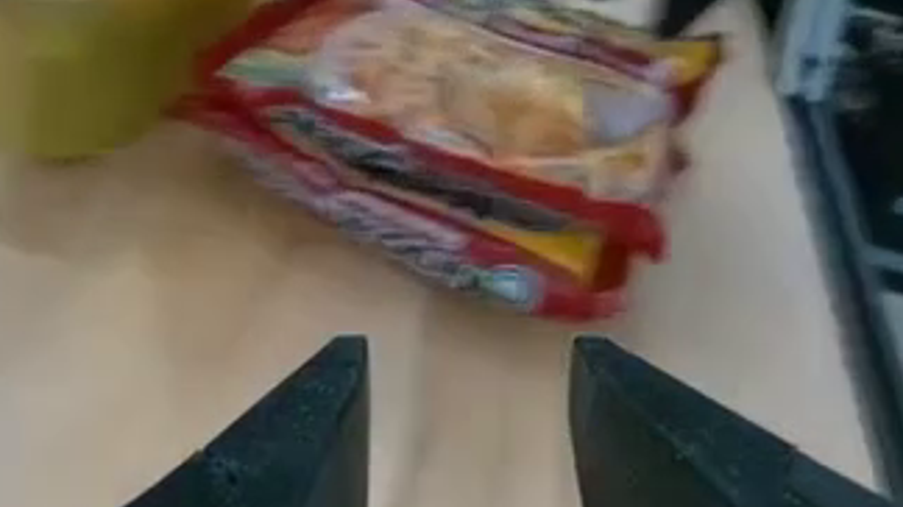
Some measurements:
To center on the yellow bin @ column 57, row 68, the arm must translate left.
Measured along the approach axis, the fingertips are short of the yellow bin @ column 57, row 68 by 15.8 centimeters.
